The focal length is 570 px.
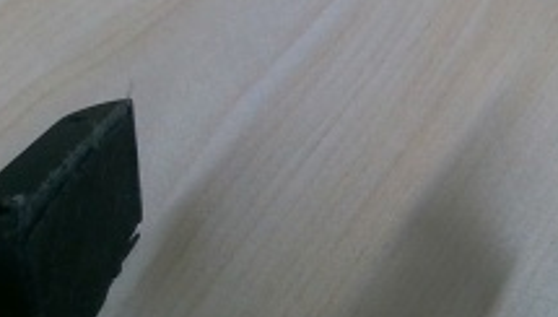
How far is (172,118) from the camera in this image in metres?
0.127

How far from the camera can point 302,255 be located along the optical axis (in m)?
0.118

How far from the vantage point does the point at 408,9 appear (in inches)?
5.30

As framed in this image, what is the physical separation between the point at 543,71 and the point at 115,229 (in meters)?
0.102

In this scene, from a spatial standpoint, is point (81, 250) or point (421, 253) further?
point (421, 253)

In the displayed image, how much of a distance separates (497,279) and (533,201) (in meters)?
0.019

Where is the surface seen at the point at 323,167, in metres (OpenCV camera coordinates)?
(0.010, 0.002, 0.123)

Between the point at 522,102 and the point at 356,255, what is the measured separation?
0.053 metres

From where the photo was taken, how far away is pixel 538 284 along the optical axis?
11.6cm

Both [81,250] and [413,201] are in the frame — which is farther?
[413,201]

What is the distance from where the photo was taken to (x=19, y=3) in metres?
0.135

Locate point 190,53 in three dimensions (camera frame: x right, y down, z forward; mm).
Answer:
(-20, -25, 131)

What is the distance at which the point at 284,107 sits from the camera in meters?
0.127

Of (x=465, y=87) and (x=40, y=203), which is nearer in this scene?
(x=40, y=203)

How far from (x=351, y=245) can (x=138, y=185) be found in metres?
0.045

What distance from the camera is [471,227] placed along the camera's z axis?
0.392ft

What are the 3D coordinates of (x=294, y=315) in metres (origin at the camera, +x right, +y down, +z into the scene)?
(0.003, 0.031, 0.115)

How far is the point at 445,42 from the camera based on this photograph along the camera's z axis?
0.132 metres

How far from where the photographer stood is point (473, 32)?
13.3 centimetres

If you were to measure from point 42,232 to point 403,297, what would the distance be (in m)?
0.073
